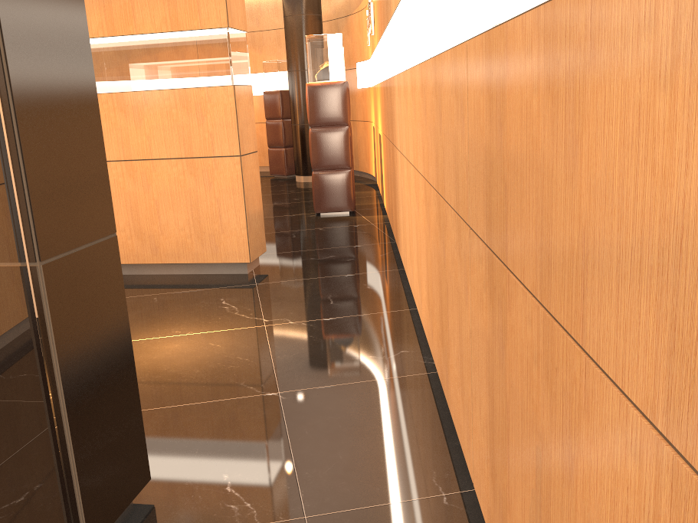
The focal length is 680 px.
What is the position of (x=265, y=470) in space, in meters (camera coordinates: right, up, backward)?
(-0.31, -0.77, -2.50)

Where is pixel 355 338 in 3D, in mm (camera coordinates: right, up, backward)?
(35, -431, -3822)

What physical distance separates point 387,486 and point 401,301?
2.18 metres

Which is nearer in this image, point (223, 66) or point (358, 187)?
point (223, 66)

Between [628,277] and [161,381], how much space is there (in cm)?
291

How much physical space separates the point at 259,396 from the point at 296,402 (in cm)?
20

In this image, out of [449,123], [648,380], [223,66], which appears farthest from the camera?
[223,66]

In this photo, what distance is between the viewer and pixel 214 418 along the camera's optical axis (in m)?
2.94

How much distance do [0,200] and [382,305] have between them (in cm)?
294

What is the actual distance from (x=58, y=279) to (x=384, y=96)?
4.96 m

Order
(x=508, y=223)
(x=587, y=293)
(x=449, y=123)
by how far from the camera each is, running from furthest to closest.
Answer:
(x=449, y=123) → (x=508, y=223) → (x=587, y=293)

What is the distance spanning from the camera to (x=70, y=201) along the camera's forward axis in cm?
193

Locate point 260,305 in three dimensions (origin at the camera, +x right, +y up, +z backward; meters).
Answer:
(-0.59, -0.29, -4.55)

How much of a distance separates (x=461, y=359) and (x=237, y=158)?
10.9ft

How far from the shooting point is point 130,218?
5.41 metres

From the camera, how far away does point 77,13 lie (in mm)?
1976

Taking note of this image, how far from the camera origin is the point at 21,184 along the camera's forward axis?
1749mm

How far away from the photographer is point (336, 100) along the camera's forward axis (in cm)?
755

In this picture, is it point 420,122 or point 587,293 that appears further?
point 420,122

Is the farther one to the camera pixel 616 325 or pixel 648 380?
pixel 616 325

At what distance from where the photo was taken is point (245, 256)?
531cm

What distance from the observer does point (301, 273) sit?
17.4ft

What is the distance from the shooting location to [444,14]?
7.45ft
